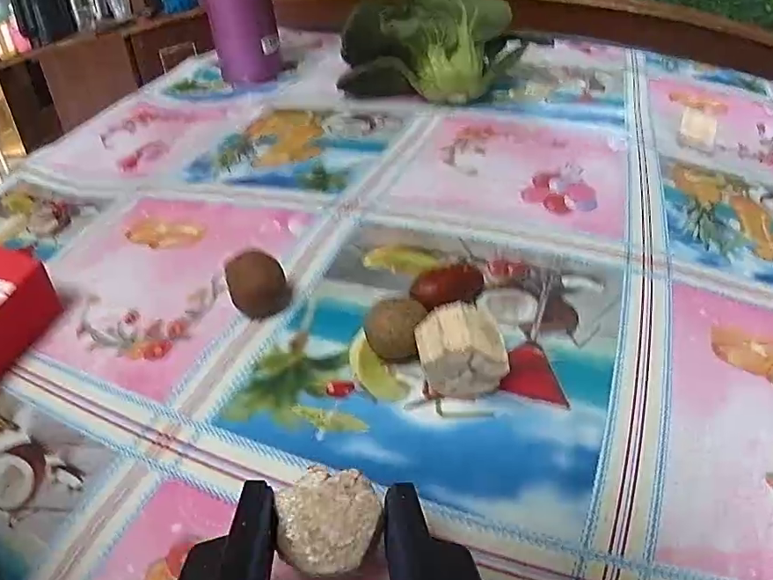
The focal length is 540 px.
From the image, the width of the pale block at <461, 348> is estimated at 0.03 m.
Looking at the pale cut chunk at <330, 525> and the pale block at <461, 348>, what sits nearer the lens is the pale cut chunk.
